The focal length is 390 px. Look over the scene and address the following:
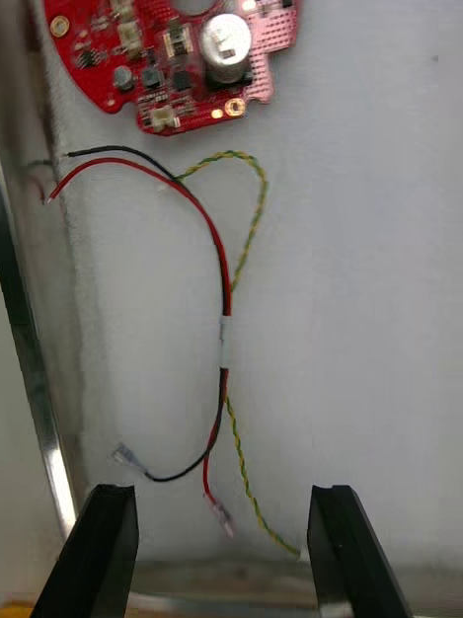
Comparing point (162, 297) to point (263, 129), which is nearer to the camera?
point (263, 129)

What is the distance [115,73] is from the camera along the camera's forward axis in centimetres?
13.6

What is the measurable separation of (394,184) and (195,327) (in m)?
0.097

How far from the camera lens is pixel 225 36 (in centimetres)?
12.2

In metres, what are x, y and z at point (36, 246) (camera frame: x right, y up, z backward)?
(-0.082, 0.026, -0.162)

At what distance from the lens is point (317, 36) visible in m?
0.138

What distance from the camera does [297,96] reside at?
14.4 centimetres

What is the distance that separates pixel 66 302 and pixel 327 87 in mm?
139

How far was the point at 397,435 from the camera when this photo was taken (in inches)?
6.55

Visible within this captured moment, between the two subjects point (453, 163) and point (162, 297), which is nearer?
point (453, 163)

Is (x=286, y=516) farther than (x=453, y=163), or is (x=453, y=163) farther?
(x=286, y=516)

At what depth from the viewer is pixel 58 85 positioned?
157mm

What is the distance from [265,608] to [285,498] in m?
0.047

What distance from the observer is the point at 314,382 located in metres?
0.167

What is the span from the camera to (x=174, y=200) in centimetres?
16.0

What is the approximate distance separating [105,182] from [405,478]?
0.181m

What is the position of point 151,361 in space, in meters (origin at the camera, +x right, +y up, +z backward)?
(-0.036, -0.024, -0.177)

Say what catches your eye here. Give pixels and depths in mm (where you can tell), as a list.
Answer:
- board [174, 51]: 137 mm
- cable [224, 318]
